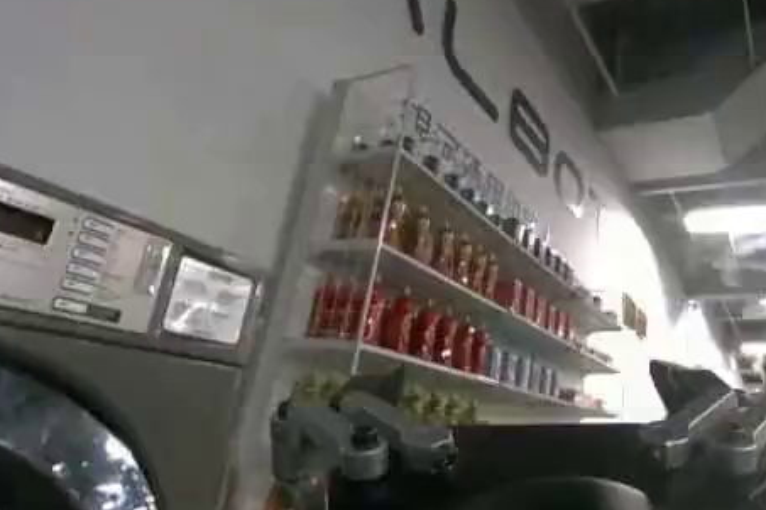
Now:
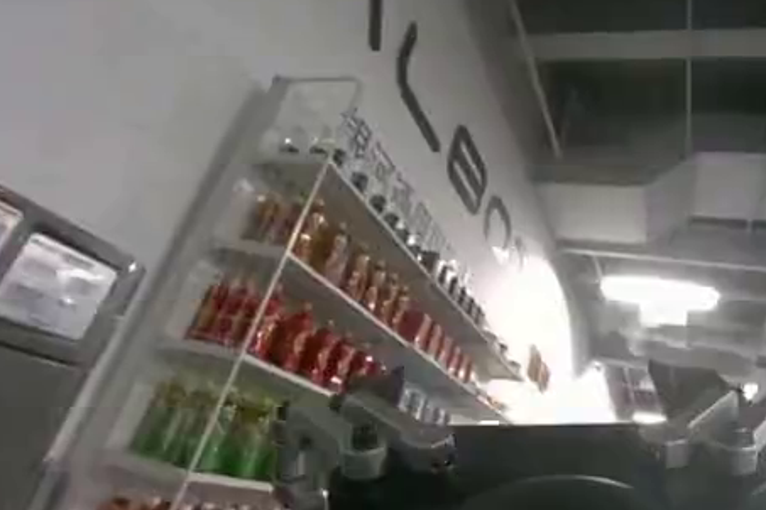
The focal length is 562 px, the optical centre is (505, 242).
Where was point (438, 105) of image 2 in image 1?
[489, 73]
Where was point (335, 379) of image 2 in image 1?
[445, 353]
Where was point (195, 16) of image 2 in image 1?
[252, 40]
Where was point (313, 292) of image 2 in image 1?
[410, 276]
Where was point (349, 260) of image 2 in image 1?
[435, 241]
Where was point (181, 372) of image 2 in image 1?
[310, 367]
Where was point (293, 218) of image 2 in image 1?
[378, 211]
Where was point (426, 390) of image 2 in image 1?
[530, 352]
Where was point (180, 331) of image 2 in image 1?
[300, 332]
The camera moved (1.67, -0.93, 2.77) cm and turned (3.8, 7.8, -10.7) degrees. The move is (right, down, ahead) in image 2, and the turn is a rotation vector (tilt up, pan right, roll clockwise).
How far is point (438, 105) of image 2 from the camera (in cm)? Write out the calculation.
Same point in image 1: (489, 73)
Lens distortion: small
Corrected for the turn = (489, 73) rotated by (-3.8, -7.8, 10.7) degrees = (441, 104)
Shift in x = 441 - 438 = 3 px, too small to triangulate
Depth by eye: about 323.4 cm
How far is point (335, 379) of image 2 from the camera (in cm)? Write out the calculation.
Same point in image 1: (445, 353)
Lens distortion: small
Corrected for the turn = (445, 353) rotated by (-3.8, -7.8, 10.7) degrees = (341, 375)
Shift in x = 341 - 335 = 6 px, too small to triangulate
Depth by eye: about 213.4 cm
